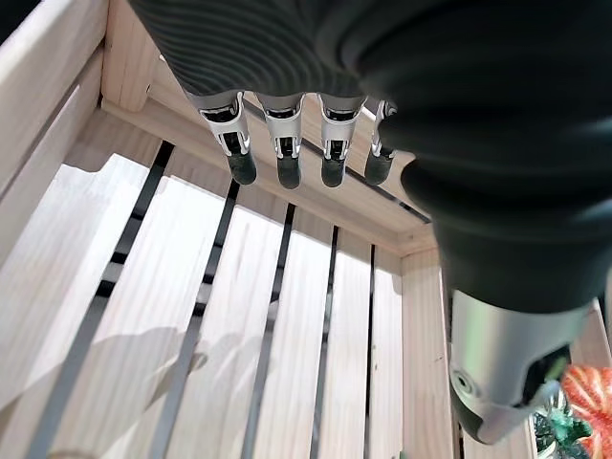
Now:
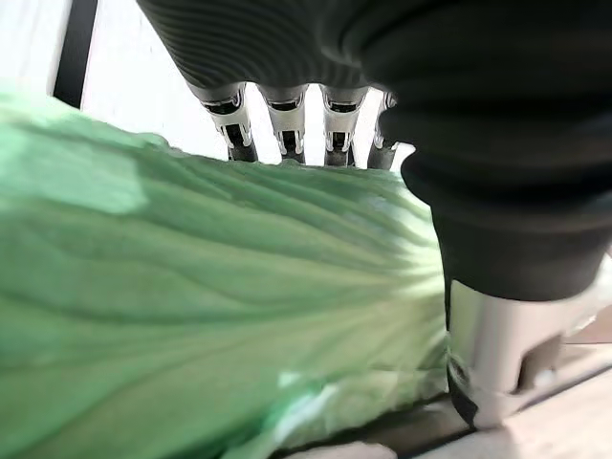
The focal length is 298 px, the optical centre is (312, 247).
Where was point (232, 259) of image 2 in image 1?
out of view
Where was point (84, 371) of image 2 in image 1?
out of view
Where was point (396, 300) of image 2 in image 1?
out of view
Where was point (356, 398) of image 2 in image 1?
out of view
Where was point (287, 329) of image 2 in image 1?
out of view
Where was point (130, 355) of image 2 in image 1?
out of view
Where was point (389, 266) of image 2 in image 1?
out of view
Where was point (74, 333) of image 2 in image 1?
out of view
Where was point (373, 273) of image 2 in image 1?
out of view
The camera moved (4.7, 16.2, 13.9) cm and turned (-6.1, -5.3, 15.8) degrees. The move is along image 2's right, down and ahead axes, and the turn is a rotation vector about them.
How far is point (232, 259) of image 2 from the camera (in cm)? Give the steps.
In image 1: out of view, so can't triangulate
Depth by eye ~ 8.3 cm
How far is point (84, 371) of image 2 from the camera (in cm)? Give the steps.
In image 1: out of view, so can't triangulate
Depth by eye ~ 6.8 cm
